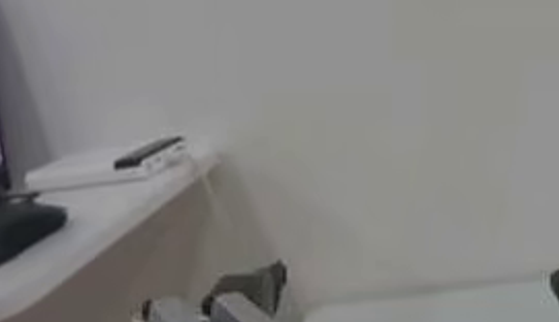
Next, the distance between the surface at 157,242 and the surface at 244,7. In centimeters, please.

31 centimeters

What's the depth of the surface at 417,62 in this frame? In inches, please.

28 inches

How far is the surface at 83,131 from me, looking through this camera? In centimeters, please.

88 centimeters

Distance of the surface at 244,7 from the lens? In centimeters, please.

76 centimeters

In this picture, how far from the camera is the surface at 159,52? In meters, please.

0.82 meters

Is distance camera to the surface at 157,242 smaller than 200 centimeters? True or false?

true

